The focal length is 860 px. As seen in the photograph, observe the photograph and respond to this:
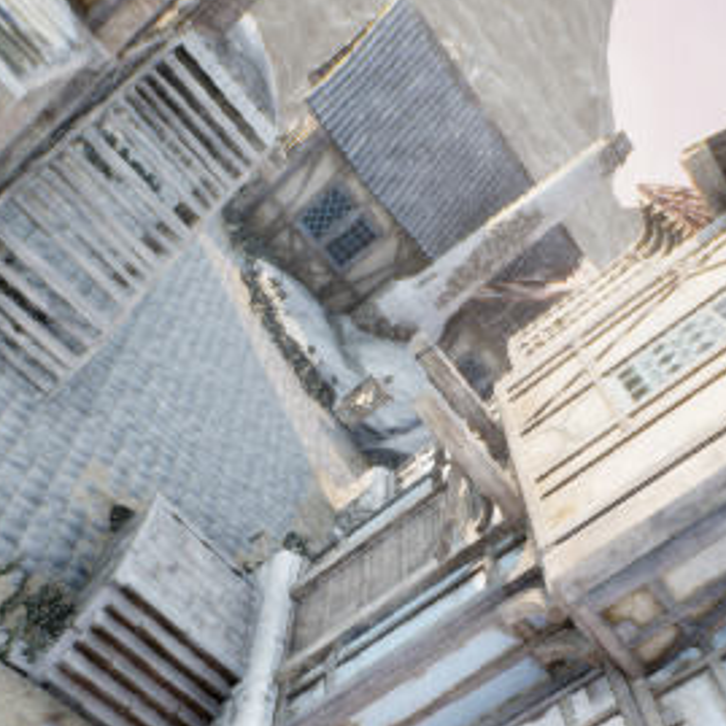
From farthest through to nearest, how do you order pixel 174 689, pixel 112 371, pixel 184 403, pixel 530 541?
pixel 184 403
pixel 112 371
pixel 174 689
pixel 530 541

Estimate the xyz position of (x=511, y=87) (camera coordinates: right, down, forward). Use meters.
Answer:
(13.84, -23.83, 84.03)

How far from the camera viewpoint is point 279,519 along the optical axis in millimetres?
12804

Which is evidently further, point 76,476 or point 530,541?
point 76,476

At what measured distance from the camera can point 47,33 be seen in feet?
26.0

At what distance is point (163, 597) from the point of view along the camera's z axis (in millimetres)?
7919

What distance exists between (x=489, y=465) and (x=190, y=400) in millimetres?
7064

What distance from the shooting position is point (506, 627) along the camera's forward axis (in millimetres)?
6720

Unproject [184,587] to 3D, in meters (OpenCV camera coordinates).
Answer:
(-1.72, 2.22, 8.31)

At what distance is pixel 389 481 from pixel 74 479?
248 inches

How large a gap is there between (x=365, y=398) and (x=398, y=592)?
74.3 inches

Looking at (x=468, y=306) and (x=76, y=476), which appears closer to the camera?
(x=76, y=476)

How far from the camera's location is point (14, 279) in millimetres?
10347

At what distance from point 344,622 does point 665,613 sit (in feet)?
10.1

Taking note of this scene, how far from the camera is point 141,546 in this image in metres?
8.17

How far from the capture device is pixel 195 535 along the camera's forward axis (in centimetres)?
910

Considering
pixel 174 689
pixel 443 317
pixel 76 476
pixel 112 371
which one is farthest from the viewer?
pixel 443 317

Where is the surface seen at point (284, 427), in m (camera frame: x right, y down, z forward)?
(-1.34, 1.26, 15.49)

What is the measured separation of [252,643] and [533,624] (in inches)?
124

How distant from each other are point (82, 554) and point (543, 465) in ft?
15.3

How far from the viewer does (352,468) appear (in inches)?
668

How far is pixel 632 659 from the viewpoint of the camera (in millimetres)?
6036

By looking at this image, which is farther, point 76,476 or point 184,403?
point 184,403
